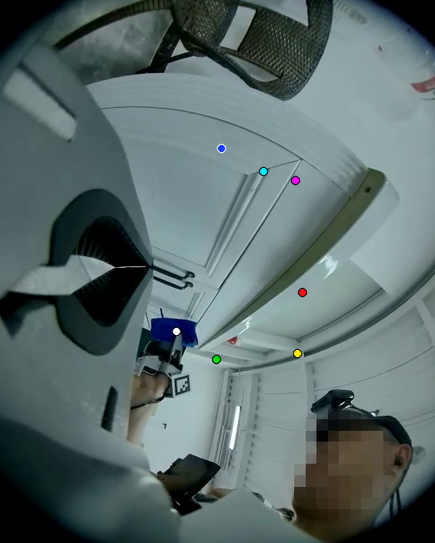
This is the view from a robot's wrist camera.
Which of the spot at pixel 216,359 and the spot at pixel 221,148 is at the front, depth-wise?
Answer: spot at pixel 221,148
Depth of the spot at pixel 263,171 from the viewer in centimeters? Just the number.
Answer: 14.0
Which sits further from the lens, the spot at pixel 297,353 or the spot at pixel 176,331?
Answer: spot at pixel 297,353
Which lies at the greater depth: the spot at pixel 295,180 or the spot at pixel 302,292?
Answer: spot at pixel 302,292
